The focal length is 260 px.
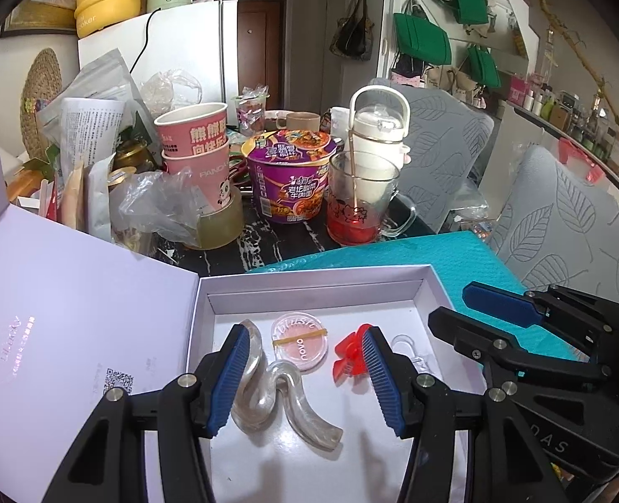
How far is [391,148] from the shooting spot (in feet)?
1.076

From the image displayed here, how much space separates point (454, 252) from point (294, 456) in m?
0.303

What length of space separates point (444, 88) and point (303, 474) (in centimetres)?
227.4

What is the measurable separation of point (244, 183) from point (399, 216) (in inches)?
10.02

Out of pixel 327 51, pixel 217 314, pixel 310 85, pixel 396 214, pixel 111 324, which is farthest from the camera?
pixel 310 85

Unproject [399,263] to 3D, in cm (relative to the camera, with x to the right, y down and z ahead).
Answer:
(10.6, 1.4, 29.2)

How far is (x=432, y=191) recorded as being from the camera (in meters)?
0.550

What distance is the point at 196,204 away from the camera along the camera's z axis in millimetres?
247

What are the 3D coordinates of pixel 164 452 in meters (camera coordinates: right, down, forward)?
(-0.033, 0.046, 0.038)

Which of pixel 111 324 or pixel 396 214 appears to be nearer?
pixel 111 324

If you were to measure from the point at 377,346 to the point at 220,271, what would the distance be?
0.783ft

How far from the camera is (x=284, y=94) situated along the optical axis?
3023mm

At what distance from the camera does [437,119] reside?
20.85 inches

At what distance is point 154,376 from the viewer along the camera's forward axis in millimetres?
122

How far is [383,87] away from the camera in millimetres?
306

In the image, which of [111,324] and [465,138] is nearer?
[111,324]

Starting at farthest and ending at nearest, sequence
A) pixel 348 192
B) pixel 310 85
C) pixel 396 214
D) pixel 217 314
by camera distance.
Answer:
pixel 310 85 → pixel 396 214 → pixel 348 192 → pixel 217 314

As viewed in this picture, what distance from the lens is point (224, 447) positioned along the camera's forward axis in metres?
0.144

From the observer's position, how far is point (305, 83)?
2.591 meters

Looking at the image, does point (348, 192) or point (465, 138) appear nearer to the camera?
point (348, 192)

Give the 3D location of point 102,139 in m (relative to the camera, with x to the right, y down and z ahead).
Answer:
(-0.263, -0.148, 0.225)

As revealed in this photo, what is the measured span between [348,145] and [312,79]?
9.069ft

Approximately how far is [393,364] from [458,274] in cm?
25.9
